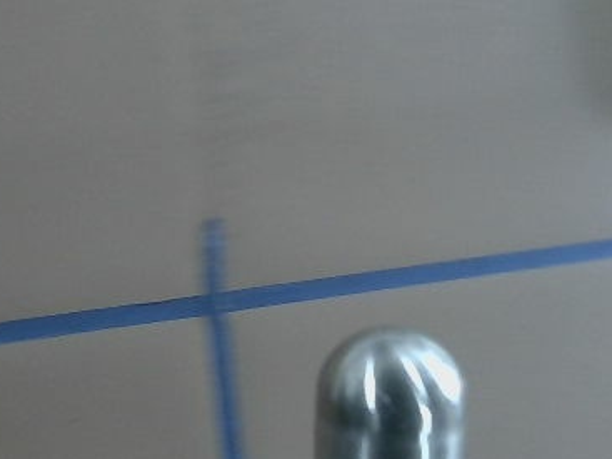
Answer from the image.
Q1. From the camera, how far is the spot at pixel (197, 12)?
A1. approximately 343 mm

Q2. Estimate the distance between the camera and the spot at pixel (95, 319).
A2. approximately 325 mm

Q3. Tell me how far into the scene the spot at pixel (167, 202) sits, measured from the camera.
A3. approximately 335 mm

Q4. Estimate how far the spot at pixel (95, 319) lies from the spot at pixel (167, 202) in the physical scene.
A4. approximately 58 mm

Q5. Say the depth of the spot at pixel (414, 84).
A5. approximately 355 mm

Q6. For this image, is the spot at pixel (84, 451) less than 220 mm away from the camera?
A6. no

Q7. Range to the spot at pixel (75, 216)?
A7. approximately 328 mm

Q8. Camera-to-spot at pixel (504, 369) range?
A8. approximately 352 mm

